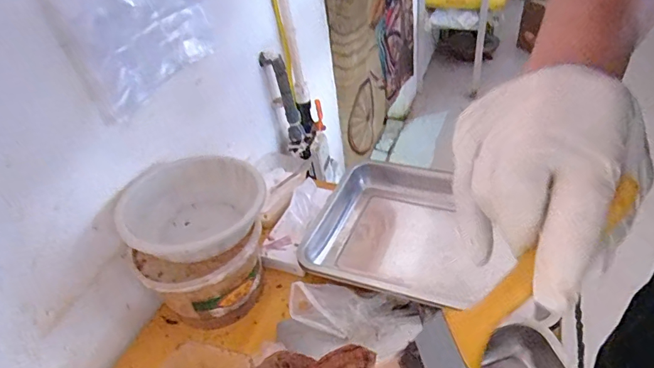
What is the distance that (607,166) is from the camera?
0.582 feet

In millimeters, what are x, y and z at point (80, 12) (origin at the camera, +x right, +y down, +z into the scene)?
(-274, -191, 495)

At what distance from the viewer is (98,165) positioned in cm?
61.7

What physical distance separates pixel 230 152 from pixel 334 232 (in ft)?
0.91

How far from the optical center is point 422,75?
2771 mm

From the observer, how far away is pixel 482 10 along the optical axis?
2.29 m

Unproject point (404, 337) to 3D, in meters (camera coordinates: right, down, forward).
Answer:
(0.110, 0.217, 0.598)

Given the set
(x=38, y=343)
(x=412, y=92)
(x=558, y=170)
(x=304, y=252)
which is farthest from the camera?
(x=412, y=92)

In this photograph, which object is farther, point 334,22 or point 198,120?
point 334,22

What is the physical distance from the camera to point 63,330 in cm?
56.8

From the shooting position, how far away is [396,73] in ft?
7.17

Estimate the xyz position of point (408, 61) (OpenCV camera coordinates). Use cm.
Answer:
(43.9, -64.8, 227.9)

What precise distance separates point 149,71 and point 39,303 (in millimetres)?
333

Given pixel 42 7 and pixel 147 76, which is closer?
pixel 42 7

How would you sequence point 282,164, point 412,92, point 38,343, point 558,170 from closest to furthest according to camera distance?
point 558,170 → point 38,343 → point 282,164 → point 412,92

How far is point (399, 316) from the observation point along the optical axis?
0.61 metres

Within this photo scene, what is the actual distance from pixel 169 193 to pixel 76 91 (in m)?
0.18

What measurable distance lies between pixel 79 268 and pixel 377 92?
55.90 inches

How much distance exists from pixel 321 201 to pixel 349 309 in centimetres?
22.9

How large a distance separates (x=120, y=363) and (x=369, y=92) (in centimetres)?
129.4

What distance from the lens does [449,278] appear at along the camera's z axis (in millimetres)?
672

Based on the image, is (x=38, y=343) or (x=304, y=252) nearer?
(x=38, y=343)

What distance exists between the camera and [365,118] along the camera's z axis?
5.436ft
